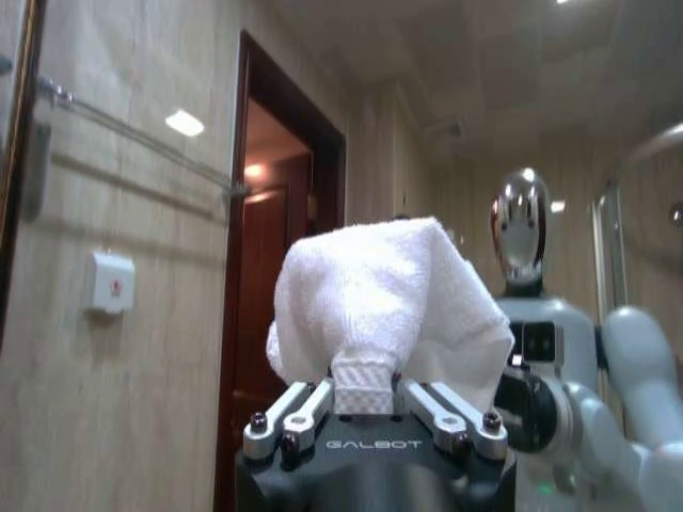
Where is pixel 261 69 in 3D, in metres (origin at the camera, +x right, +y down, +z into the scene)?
(-0.342, -0.600, 1.406)

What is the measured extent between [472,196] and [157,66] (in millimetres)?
2214

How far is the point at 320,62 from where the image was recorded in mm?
1803

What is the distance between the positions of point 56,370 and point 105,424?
0.148 m

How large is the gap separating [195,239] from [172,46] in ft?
1.470

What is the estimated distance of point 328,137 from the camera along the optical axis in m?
1.859

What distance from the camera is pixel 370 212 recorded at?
75.09 inches

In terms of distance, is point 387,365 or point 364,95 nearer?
point 387,365

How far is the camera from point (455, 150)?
8.333ft

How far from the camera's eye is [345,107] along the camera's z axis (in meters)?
2.002

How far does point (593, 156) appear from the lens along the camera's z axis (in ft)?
7.407

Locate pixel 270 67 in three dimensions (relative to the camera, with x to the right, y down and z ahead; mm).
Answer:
(-316, -623, 1446)

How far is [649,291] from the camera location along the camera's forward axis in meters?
2.025

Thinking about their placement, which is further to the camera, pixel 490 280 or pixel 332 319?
pixel 490 280

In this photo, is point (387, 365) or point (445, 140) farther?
point (445, 140)

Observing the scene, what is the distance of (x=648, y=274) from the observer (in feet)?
6.683

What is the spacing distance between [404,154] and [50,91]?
1.688 metres

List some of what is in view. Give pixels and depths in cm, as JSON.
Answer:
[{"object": "towel", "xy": [384, 309], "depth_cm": 17.7}]
